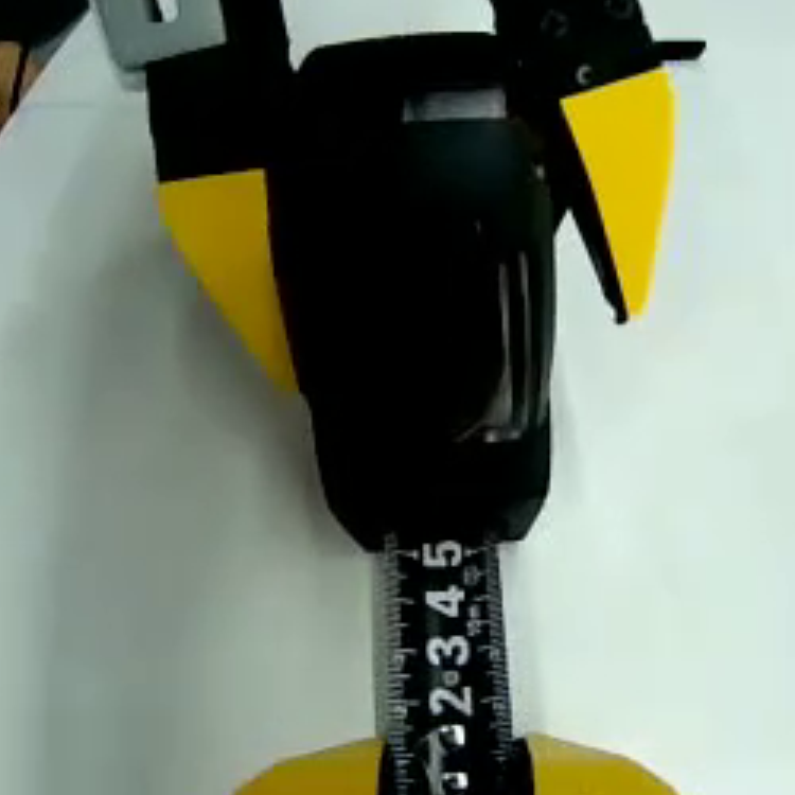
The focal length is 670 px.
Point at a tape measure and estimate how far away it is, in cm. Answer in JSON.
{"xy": [446, 723], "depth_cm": 11.5}
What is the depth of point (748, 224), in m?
0.19
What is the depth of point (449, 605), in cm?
12.5
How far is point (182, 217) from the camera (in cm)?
10.9
